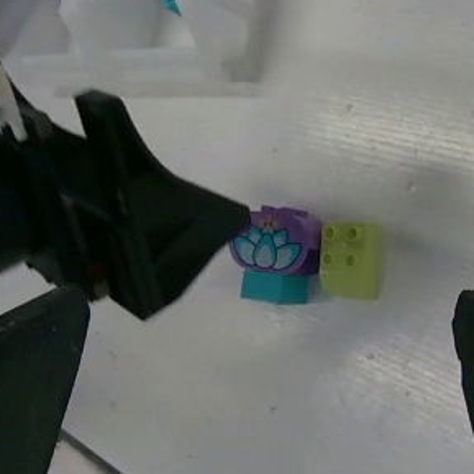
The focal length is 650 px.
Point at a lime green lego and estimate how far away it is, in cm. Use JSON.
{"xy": [351, 246], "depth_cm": 39.3}
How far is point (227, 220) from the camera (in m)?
0.317
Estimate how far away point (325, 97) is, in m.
0.435
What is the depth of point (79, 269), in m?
0.277
